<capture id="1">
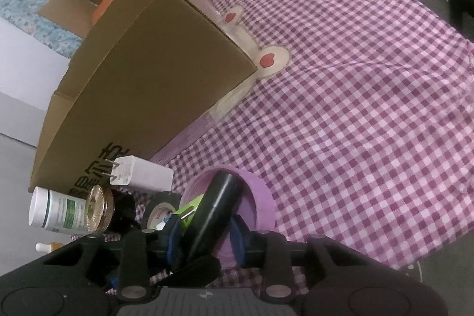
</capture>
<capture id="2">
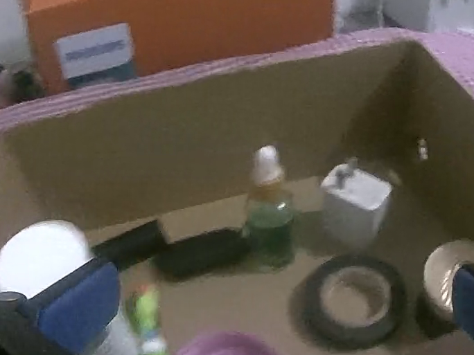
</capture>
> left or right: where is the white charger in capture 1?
left
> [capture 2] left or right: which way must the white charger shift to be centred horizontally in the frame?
left
